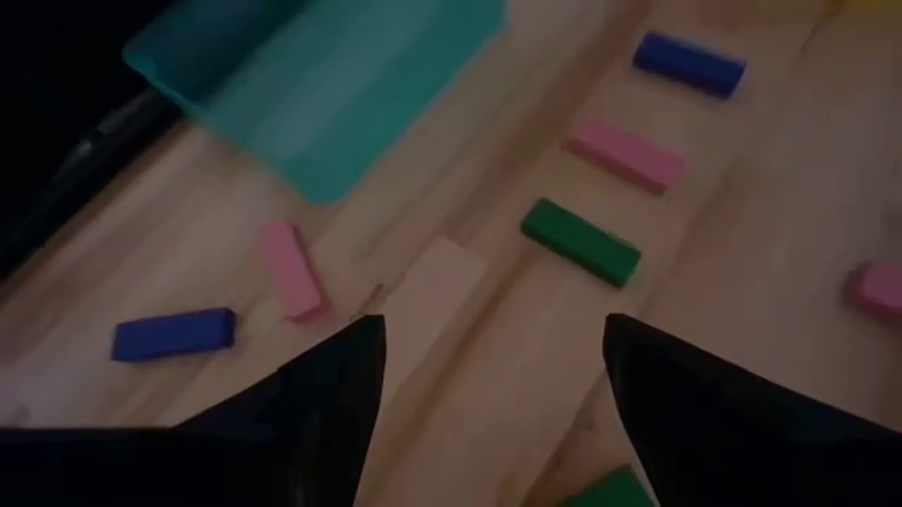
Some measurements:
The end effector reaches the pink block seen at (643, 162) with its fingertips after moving 0.12 m right, 0.01 m up and 0.22 m forward.
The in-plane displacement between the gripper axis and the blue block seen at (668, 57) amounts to 0.15 m right and 0.08 m up.
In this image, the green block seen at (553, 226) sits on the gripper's right.
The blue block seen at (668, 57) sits 0.34 m from the camera.
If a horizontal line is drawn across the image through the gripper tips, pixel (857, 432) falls below it.
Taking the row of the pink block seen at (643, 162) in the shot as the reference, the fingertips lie below it.
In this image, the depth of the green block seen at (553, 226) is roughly 0.29 m.
